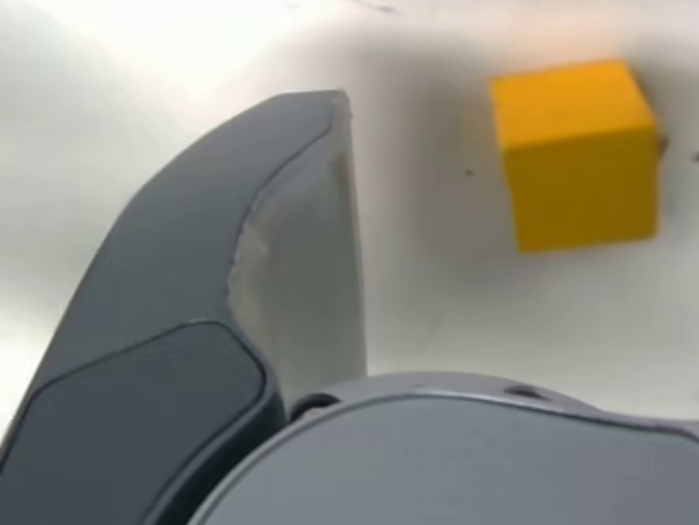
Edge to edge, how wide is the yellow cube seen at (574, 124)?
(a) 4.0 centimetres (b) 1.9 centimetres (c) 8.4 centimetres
(a)
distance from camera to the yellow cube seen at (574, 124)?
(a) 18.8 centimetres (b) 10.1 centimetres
(a)
